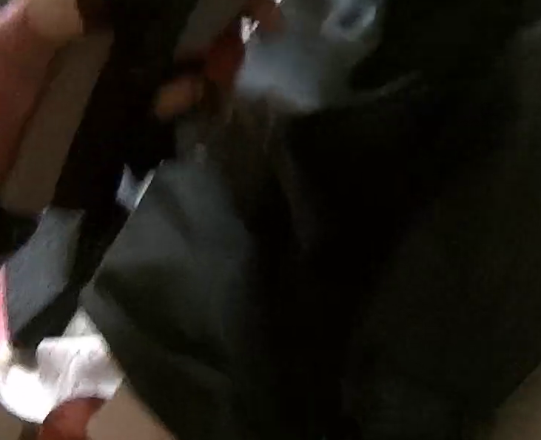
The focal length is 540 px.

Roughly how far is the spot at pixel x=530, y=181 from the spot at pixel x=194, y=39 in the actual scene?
approximately 10.9 centimetres

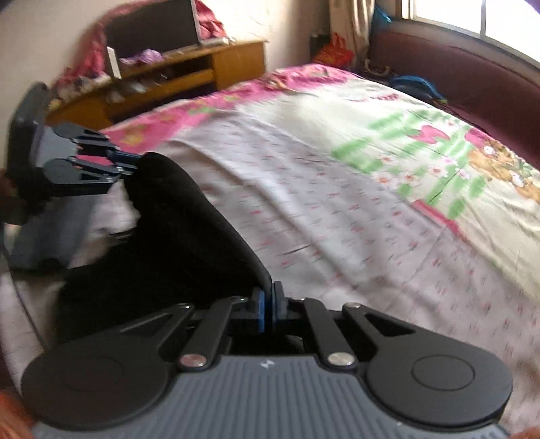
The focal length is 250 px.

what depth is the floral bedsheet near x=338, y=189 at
approximately 41.4 centimetres

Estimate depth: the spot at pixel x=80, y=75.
approximately 97.3 centimetres

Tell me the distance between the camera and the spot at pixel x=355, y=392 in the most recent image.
approximately 4.5 centimetres

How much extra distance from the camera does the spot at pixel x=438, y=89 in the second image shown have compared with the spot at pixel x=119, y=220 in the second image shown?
approximately 86.2 centimetres

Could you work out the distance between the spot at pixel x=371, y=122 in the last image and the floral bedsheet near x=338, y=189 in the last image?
approximately 32.4 centimetres

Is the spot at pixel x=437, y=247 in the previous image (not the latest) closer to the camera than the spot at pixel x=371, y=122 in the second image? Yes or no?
yes

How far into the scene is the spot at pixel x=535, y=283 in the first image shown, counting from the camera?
approximately 12.6 centimetres

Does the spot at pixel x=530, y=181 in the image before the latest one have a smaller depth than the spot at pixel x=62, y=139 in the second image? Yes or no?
yes

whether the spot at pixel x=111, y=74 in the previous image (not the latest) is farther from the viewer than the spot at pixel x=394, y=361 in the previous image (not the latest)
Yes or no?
yes

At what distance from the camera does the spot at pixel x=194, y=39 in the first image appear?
approximately 16.9 centimetres

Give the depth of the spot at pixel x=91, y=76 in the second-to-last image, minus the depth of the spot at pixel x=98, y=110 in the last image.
-82.2 centimetres

